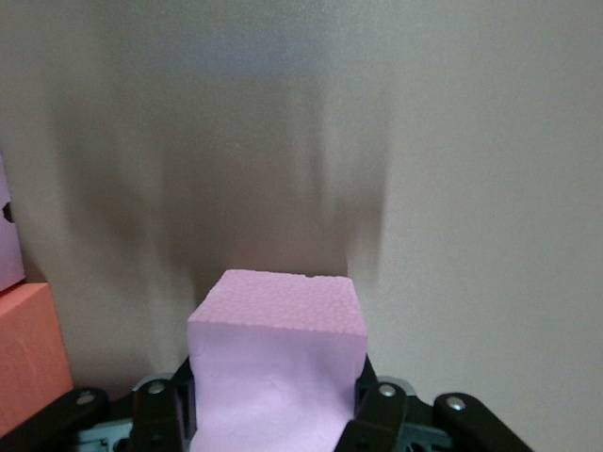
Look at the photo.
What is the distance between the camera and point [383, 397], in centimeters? 11.0 cm.
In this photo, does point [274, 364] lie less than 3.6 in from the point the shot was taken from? No.
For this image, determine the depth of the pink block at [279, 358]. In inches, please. 4.8 in.
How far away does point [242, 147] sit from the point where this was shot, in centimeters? 16.0 cm.
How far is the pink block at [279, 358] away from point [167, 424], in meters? 0.042 m.
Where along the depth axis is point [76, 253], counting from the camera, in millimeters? 168 mm.
